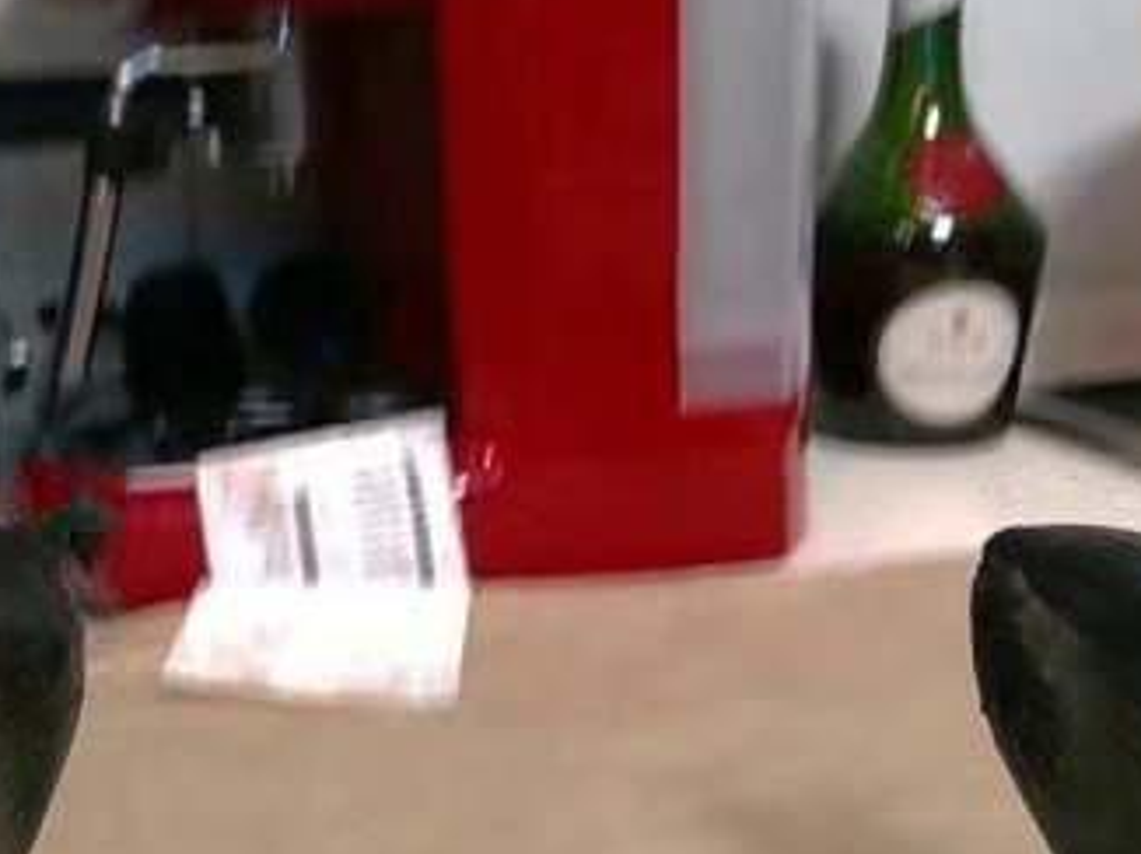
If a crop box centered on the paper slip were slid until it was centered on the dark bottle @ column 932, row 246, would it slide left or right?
right
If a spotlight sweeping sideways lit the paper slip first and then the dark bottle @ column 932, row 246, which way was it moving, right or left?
right
